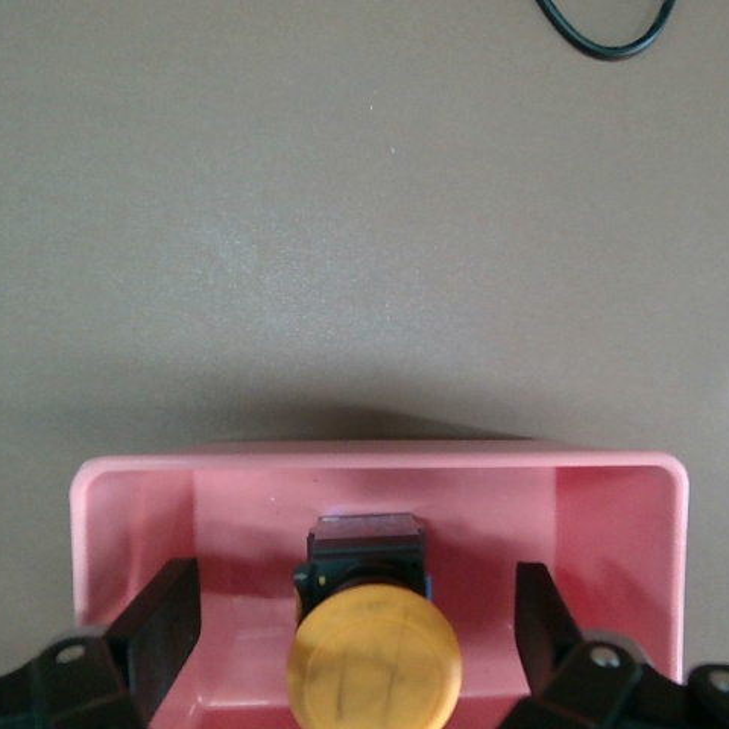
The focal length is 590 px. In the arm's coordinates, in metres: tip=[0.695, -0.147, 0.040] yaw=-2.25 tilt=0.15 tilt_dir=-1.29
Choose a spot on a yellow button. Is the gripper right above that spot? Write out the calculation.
Yellow button: at (375, 656)
Where the gripper would land: (363, 580)
Error right in the image ≈ 0.001 m
Error up in the image ≈ -0.003 m
Image right, in the arm's axes = (cos(yaw), sin(yaw)) = (cos(-2.25), sin(-2.25)) = (-0.628, -0.778)
Image up, in the arm's axes = (-sin(yaw), cos(yaw)) = (0.778, -0.628)
Move = error right × image right + error up × image up = 0.001 × (-0.628, -0.778) + (-0.003) × (0.778, -0.628) = (-0.003, 0.001) m
Target = tip + move = (0.695, -0.147) + (-0.003, 0.001) = (0.692, -0.146) m
Length of the move = √((-0.003)² + 0.001²) = 0.003 m
Lined up (within 0.02 m)? 0.003 < 0.02, so yes
